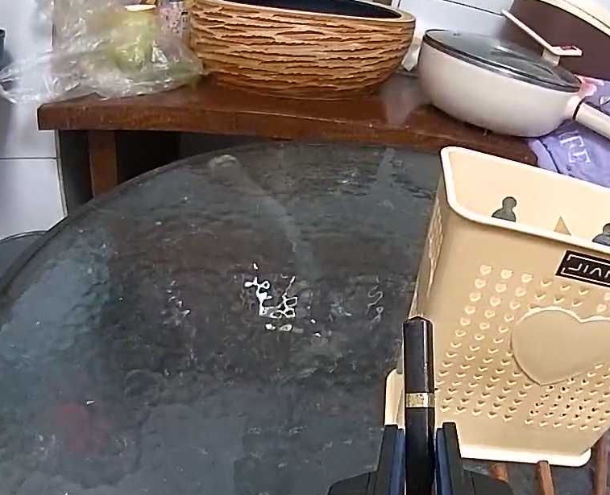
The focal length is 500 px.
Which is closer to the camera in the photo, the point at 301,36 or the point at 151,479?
the point at 151,479

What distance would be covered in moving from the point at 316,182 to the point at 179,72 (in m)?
0.364

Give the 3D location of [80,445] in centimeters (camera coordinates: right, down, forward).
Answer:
(-13.4, 10.4, 24.5)

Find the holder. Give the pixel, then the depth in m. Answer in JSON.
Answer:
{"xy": [552, 332], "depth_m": 0.195}

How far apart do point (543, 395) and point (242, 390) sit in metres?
0.174

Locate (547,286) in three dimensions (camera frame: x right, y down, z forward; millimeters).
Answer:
(98, 15, 183)

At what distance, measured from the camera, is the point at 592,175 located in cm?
69.7

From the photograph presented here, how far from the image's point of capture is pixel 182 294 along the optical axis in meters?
0.361

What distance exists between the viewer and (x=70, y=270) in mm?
371

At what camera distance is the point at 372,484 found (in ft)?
0.290

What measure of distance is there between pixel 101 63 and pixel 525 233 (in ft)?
2.423

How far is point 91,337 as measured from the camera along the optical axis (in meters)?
0.315

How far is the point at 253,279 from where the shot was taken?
38.3cm

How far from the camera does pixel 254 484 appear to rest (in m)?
0.239

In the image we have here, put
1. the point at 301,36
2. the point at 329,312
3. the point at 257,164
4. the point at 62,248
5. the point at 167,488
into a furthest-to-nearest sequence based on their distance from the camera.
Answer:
1. the point at 301,36
2. the point at 257,164
3. the point at 62,248
4. the point at 329,312
5. the point at 167,488

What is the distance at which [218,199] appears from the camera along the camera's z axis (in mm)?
482

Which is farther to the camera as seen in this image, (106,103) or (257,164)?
(106,103)

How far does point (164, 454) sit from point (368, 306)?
0.620ft
